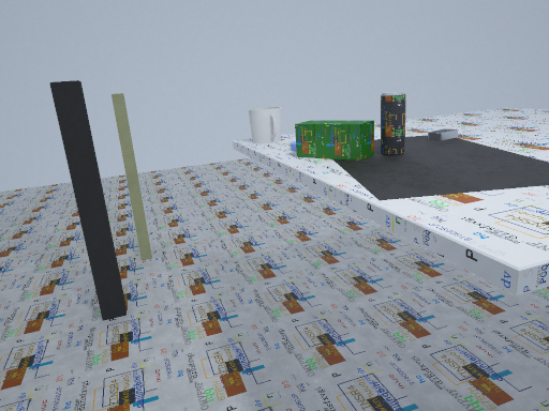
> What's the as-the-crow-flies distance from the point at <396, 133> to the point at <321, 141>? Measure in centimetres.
16.2
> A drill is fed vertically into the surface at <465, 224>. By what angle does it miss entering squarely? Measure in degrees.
0
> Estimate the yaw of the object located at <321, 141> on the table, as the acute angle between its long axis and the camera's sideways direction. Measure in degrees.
37
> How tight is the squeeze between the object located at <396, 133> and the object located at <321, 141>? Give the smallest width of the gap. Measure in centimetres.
1.5
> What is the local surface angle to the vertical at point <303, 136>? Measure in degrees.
0
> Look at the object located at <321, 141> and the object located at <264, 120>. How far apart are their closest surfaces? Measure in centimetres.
19.8
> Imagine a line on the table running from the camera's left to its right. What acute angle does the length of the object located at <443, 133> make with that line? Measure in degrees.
33
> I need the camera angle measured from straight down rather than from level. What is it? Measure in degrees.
73
